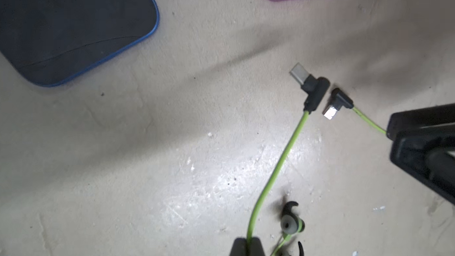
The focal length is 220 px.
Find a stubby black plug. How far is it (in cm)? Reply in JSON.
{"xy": [339, 99], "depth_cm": 15.6}
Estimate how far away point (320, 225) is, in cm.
18.4
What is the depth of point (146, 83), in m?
0.121
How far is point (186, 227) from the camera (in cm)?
14.7
